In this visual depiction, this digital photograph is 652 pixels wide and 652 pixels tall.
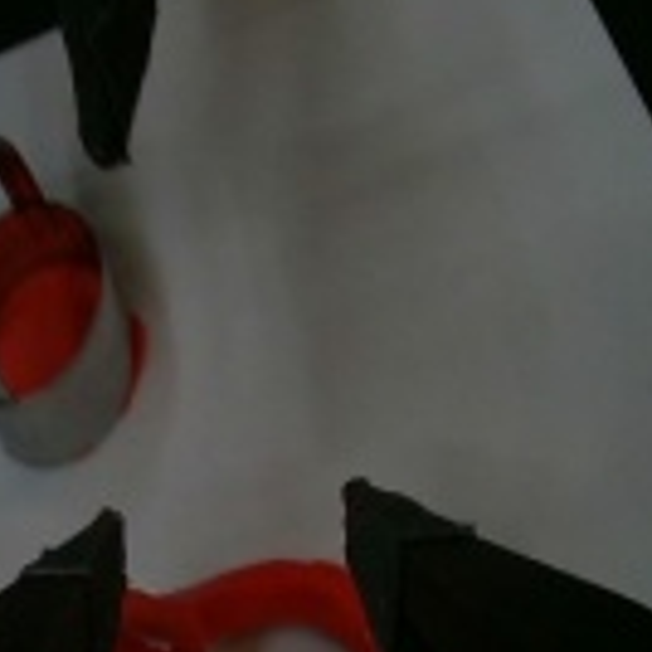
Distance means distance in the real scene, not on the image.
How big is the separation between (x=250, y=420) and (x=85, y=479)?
5.5cm

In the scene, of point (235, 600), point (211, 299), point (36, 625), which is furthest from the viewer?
point (211, 299)

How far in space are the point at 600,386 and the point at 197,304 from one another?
12.6 centimetres

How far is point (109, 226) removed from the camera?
27.6 centimetres

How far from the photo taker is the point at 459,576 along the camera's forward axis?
0.104 m

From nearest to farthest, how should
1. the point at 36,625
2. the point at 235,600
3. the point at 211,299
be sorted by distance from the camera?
1. the point at 36,625
2. the point at 235,600
3. the point at 211,299

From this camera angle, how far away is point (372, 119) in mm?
277

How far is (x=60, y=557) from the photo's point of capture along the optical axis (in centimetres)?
11.4

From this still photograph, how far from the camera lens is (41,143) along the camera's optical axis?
298mm

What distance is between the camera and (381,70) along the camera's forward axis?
0.286m

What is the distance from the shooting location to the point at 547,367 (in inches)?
9.08

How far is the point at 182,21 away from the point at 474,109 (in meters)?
0.122

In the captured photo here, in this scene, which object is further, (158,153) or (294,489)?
(158,153)

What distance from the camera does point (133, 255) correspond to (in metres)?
0.268

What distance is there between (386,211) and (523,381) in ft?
0.207

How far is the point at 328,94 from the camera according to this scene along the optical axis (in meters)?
0.285

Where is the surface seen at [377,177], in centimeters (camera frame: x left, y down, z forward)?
(-1.6, -3.7, 26.7)

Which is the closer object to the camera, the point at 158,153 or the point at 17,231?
the point at 17,231

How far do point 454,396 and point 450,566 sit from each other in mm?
125

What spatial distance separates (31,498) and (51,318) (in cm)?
4.9

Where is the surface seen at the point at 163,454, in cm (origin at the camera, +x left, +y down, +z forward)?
(5.1, 3.0, 23.5)

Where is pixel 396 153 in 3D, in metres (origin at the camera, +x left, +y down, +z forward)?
(-0.023, -0.044, 0.270)
